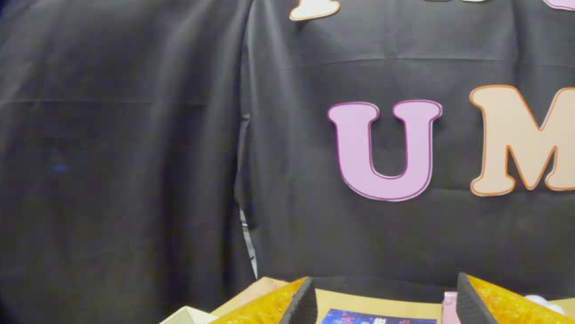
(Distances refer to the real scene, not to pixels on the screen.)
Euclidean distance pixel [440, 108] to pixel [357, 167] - 30.2 centimeters
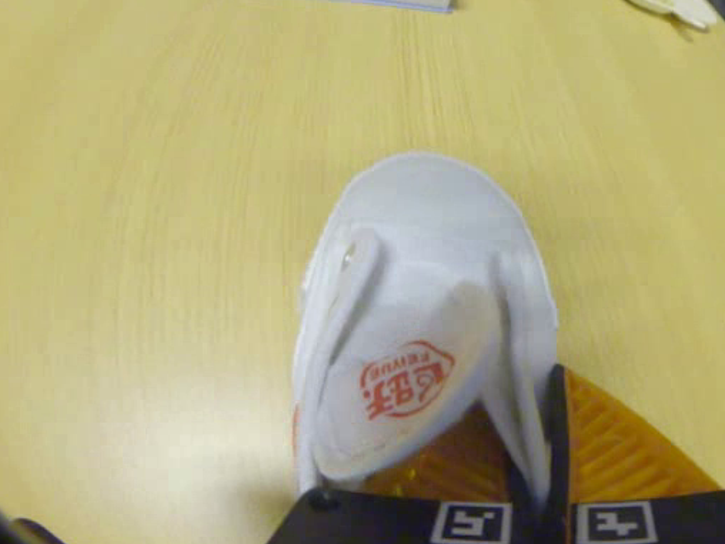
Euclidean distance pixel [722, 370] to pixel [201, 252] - 26.9 centimeters
